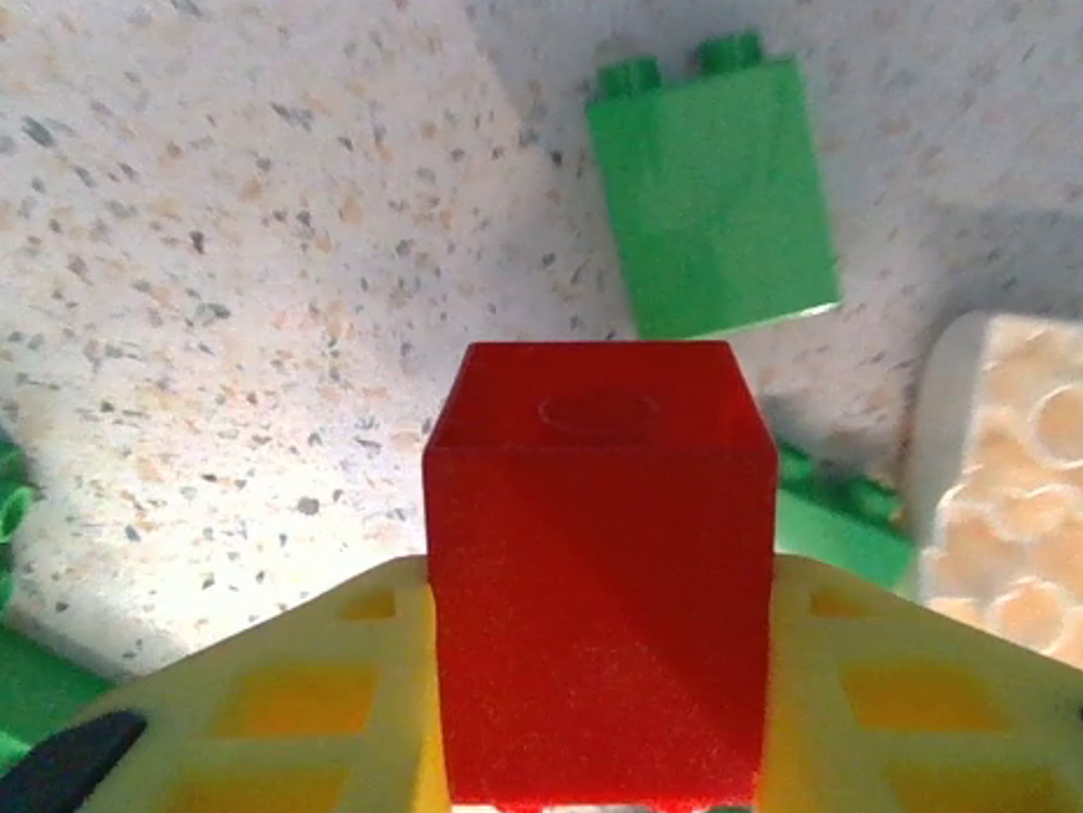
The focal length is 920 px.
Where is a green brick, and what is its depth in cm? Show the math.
Pixel: (711, 187)
Endpoints: (690, 77), (745, 327)
Size in pixels = √((745 − 690)² + (327 − 77)²) = 256 px
Actual size ≈ 3.8 cm
Depth = focal length × actual size ÷ size in pixels = 920 × 3.8 ÷ 256 = 13.7 cm
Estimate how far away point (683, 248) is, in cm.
13.5
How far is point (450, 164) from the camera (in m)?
0.146
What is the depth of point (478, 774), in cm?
8.2
